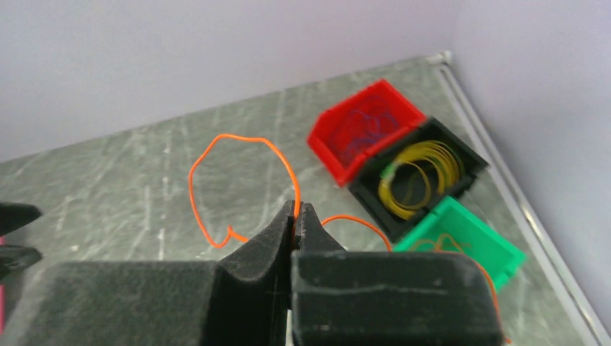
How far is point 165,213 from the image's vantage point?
602 millimetres

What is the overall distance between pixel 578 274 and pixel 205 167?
0.664 meters

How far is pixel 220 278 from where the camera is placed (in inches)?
1.46

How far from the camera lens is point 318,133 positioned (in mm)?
579

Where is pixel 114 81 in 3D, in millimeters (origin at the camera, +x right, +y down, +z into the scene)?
(-395, -182, 623)

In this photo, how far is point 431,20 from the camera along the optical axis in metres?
0.628

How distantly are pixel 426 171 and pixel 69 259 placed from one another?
682 millimetres

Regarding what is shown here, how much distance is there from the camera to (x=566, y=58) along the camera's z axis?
402mm

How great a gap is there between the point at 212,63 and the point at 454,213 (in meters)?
0.524

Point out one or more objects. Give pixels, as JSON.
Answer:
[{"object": "bright orange cable", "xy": [190, 175]}]

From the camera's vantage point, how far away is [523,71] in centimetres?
48.3

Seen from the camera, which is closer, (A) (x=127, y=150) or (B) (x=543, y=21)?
(B) (x=543, y=21)

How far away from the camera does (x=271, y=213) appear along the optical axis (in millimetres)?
566

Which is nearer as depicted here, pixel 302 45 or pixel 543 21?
pixel 543 21

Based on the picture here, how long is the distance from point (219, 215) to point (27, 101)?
1.533 feet

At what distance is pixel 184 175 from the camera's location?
640mm

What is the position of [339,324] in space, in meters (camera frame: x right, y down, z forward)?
(0.003, 0.015, 0.030)

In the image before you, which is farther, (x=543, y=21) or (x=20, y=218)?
(x=543, y=21)
